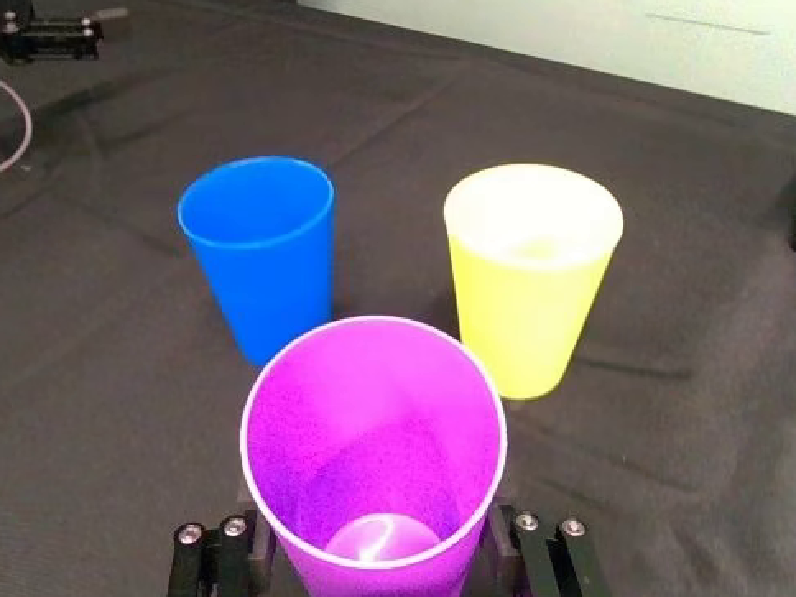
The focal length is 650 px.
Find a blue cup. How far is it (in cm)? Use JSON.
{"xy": [255, 219], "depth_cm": 29.7}
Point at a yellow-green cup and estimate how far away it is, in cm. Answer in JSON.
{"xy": [533, 227], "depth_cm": 27.0}
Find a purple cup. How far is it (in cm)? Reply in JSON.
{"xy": [372, 433], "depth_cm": 18.2}
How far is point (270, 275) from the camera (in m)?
0.253
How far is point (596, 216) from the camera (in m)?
0.243
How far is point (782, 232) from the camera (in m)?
0.341
